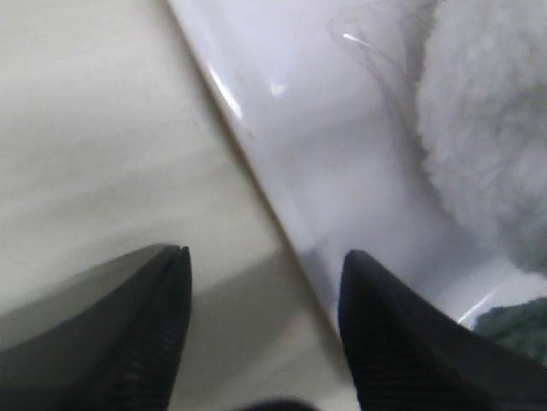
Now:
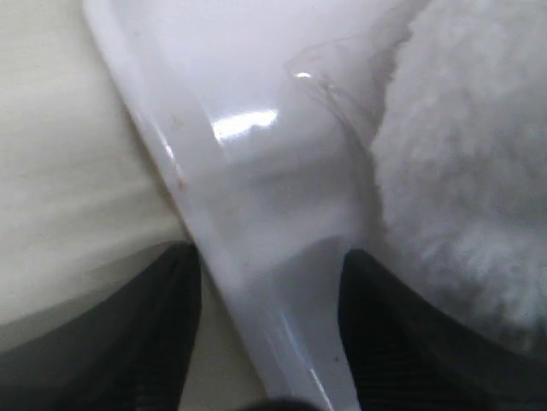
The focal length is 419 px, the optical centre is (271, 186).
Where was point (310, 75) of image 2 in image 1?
[350, 36]
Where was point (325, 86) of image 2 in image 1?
[363, 47]
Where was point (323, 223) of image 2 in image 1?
[366, 172]
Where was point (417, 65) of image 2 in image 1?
[466, 18]
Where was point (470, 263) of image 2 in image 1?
[527, 182]
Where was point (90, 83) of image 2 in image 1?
[162, 43]
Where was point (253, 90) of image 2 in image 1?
[304, 50]
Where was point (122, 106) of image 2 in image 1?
[191, 65]
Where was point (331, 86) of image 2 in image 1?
[368, 47]
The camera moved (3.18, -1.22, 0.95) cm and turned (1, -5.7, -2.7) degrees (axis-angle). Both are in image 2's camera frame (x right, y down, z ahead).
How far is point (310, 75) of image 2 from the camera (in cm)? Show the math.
Same point in image 1: (350, 36)
Lens distortion: small
Without the rotation = (350, 36) rotated by (-1, 5.7, 2.7) degrees = (401, 46)
Parallax in x = 401 - 310 = 91 px
Pixels from centre = 401 - 271 = 130 px
Depth = (focal length * move right - pixels from centre * move ahead) / parallax = (419 * 3.18 - 130 * 0.95) / 91 = (1332.42 - 123.5) / 91 = 1208.92 / 91 = 13.3 cm
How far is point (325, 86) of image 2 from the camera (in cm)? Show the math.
Same point in image 1: (363, 47)
Lens distortion: small
Without the rotation = (363, 47) rotated by (-1, 5.7, 2.7) degrees = (414, 57)
Parallax in x = 414 - 325 = 89 px
Pixels from centre = 414 - 271 = 143 px
Depth = (focal length * move right - pixels from centre * move ahead) / parallax = (419 * 3.18 - 143 * 0.95) / 89 = (1332.42 - 135.85) / 89 = 1196.57 / 89 = 13.4 cm
